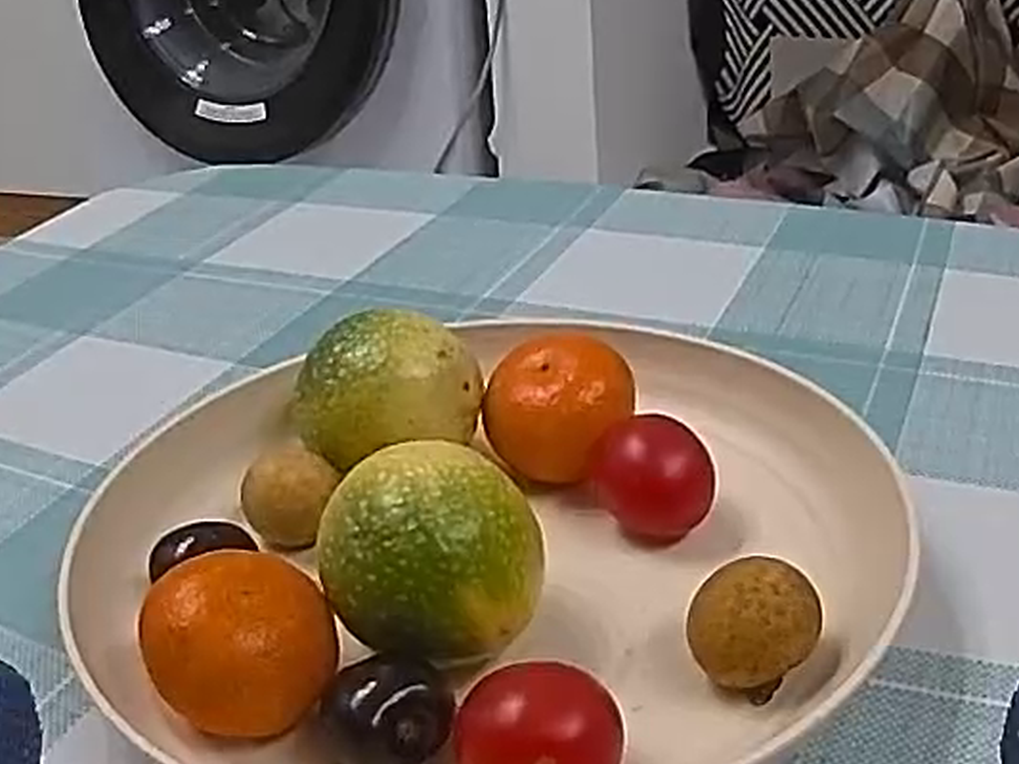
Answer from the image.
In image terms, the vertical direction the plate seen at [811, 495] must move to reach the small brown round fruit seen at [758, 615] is down.
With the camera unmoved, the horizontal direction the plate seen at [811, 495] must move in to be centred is left.
